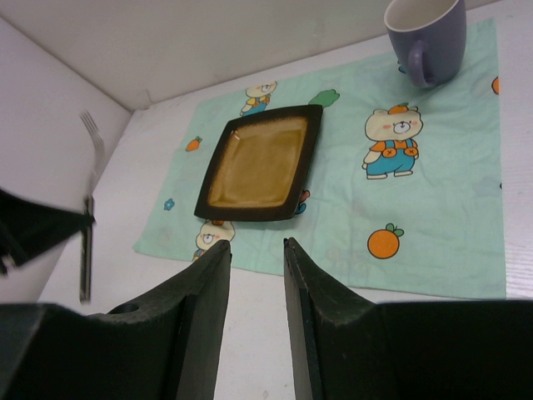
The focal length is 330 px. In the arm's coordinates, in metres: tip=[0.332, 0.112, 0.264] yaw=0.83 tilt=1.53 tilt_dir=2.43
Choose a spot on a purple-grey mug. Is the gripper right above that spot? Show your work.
Purple-grey mug: at (425, 37)
Where the gripper would land: (394, 349)
Offset right in the picture ≈ 0.126 m
Offset up in the picture ≈ 0.276 m
Picture right, in the arm's axes = (cos(yaw), sin(yaw)) = (cos(0.83), sin(0.83)) = (0.675, 0.738)
Picture up, in the arm's axes = (-sin(yaw), cos(yaw)) = (-0.738, 0.675)
Move = offset right · picture right + offset up · picture up = 0.126 · (0.675, 0.738) + 0.276 · (-0.738, 0.675) = (-0.119, 0.279) m
New position = tip + move = (0.332, 0.112) + (-0.119, 0.279) = (0.213, 0.391) m
Length of the move = √((-0.119)² + 0.279²) = 0.303 m
Lined up (within 0.02 m)? 0.303 ≥ 0.02, so no
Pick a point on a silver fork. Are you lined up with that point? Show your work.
Silver fork: at (87, 233)
Where the gripper would land: (394, 349)
Offset right in the picture ≈ -0.256 m
Offset up in the picture ≈ 0.114 m
Picture right, in the arm's axes = (cos(yaw), sin(yaw)) = (cos(0.83), sin(0.83)) = (0.675, 0.738)
Picture up, in the arm's axes = (-sin(yaw), cos(yaw)) = (-0.738, 0.675)
Move = offset right · picture right + offset up · picture up = -0.256 · (0.675, 0.738) + 0.114 · (-0.738, 0.675) = (-0.257, -0.112) m
New position = tip + move = (0.332, 0.112) + (-0.257, -0.112) = (0.075, 0.000) m
Length of the move = √((-0.257)² + (-0.112)²) = 0.280 m
Lined up (within 0.02 m)? 0.280 ≥ 0.02, so no
